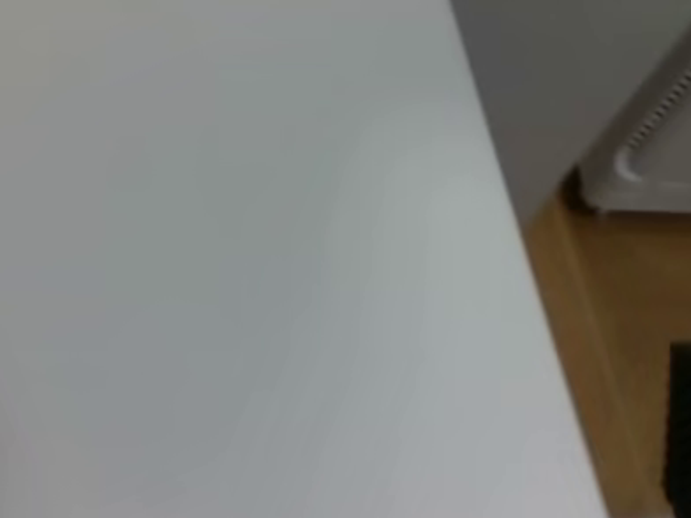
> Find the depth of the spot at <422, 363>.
Maybe 46.3 centimetres.
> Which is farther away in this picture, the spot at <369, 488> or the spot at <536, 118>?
The spot at <536, 118> is further.
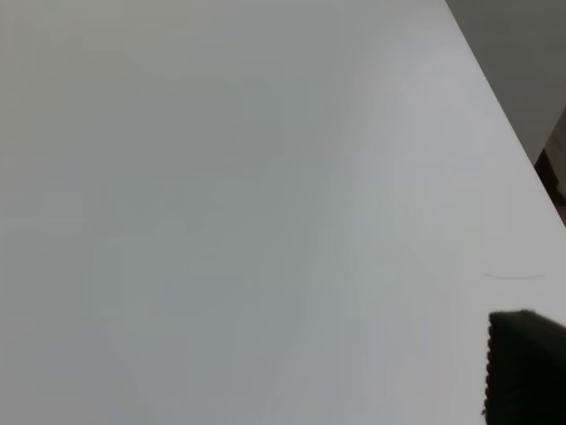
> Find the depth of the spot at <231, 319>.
Maybe 38.6 centimetres.
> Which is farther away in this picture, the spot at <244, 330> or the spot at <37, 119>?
The spot at <37, 119> is further.
